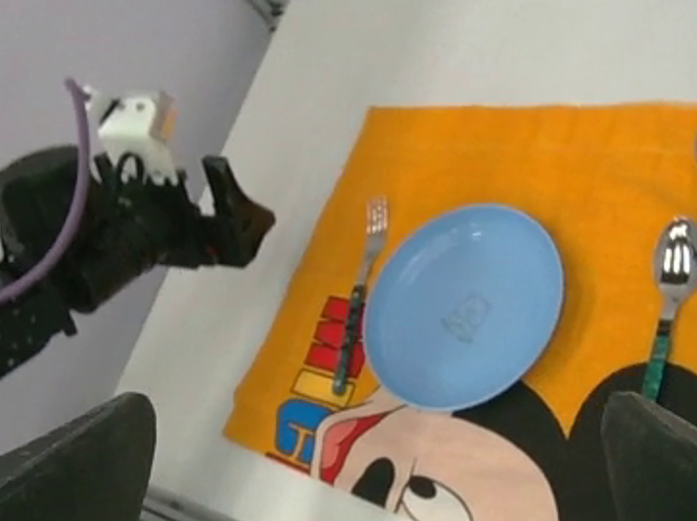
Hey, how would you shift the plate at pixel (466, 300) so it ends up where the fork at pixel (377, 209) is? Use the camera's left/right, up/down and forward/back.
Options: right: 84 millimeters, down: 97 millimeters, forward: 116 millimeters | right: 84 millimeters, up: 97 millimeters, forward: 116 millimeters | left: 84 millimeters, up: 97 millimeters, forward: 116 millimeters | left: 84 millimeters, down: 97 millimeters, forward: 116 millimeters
left: 84 millimeters, up: 97 millimeters, forward: 116 millimeters
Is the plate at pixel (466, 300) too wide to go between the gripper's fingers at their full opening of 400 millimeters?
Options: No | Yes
No
